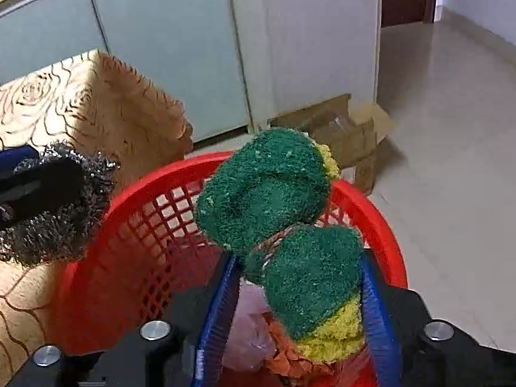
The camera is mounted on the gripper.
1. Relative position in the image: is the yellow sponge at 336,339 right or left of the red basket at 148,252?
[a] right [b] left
a
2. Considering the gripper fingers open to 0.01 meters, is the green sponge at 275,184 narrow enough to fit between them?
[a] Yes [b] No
b
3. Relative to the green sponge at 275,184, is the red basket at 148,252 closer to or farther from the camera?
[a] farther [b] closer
a
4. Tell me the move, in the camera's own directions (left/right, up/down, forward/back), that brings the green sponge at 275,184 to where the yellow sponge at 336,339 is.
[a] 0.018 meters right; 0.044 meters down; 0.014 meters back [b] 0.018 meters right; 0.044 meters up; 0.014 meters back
a
